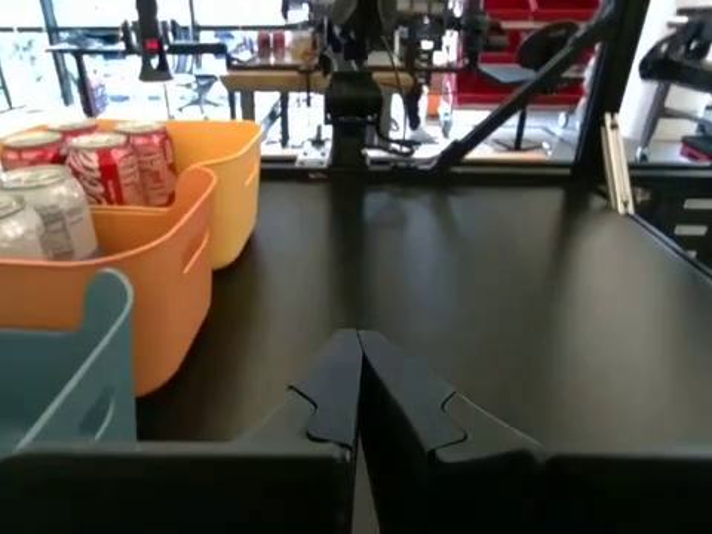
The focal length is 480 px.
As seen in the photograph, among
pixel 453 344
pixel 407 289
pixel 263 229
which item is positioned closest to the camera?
pixel 453 344

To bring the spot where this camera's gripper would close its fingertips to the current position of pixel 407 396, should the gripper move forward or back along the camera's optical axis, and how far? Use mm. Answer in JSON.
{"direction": "back", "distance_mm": 36}

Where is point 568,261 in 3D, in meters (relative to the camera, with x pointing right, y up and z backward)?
(0.216, 0.005, -0.512)

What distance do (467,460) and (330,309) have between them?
1.210ft

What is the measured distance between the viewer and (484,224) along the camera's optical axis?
58.9 centimetres

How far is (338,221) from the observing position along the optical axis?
0.586 meters

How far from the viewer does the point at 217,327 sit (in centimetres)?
39.4

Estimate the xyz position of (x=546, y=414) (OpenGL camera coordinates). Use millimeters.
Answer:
(124, -97, -325)

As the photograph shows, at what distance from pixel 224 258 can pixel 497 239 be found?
0.986ft

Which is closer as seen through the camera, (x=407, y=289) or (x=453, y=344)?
(x=453, y=344)

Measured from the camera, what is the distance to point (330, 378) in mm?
79

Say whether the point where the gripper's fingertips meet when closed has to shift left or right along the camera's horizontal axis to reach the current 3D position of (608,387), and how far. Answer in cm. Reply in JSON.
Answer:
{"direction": "right", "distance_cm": 17.6}

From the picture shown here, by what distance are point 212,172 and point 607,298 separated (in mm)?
371

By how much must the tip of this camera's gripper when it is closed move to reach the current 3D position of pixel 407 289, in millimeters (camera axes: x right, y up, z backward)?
(46, -1, -344)

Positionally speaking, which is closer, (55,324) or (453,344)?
(55,324)

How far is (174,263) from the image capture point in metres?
0.315

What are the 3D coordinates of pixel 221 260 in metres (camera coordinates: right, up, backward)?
(-0.135, 0.007, -0.473)

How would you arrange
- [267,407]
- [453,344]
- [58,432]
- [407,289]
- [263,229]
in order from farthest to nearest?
[263,229]
[407,289]
[453,344]
[267,407]
[58,432]

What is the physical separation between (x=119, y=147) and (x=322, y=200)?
0.878ft

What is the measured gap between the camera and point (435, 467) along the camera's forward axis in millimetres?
58

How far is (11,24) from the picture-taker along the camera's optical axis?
3634 millimetres

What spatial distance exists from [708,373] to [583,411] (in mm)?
114

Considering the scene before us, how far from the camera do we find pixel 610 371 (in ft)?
1.197

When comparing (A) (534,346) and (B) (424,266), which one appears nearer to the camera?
(A) (534,346)

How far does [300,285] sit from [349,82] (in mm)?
369

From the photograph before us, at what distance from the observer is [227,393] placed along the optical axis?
32.7cm

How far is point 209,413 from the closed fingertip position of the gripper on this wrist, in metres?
0.237
